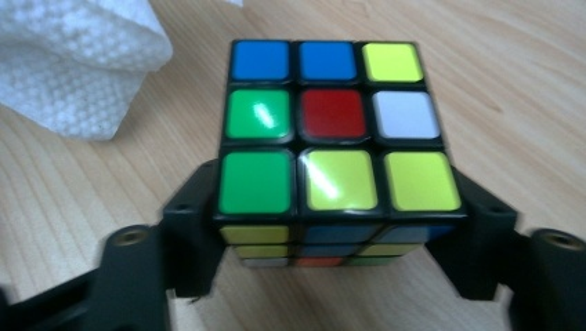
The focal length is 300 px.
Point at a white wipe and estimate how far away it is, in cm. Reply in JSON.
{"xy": [82, 46], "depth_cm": 9.5}
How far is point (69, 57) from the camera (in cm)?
10.1
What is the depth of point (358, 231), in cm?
6.1
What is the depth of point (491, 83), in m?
0.16
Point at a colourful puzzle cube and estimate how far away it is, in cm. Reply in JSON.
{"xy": [339, 196], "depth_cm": 5.8}
